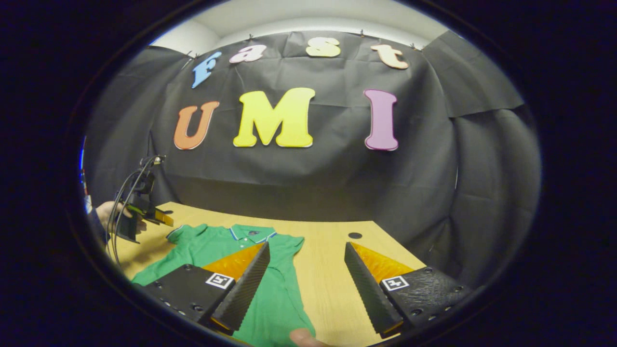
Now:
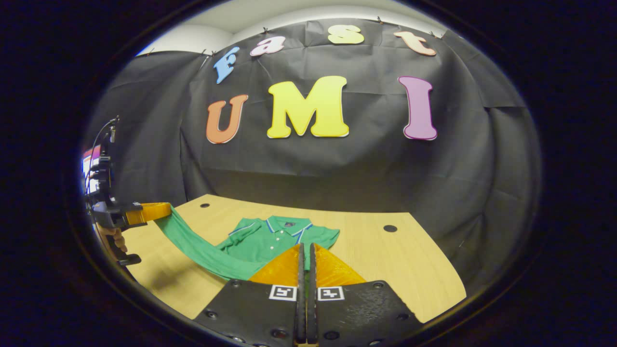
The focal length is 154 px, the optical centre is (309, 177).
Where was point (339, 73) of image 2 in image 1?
[309, 85]
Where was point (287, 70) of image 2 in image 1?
[260, 80]
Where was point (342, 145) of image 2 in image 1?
[305, 155]
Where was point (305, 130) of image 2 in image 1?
[271, 140]
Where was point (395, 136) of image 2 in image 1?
[356, 147]
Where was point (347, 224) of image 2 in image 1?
[311, 232]
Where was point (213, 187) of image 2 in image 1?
[177, 195]
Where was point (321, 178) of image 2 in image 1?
[283, 187]
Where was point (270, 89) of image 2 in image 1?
[241, 98]
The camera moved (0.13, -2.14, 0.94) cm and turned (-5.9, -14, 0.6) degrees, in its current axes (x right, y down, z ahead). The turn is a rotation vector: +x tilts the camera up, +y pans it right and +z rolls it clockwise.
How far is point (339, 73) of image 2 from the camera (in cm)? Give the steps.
Same point in image 1: (309, 85)
Lens distortion: too large to triangulate
Estimated depth ≈ 51.7 cm
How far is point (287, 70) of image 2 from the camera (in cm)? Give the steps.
Same point in image 1: (260, 80)
Lens distortion: too large to triangulate
Estimated depth ≈ 57.6 cm
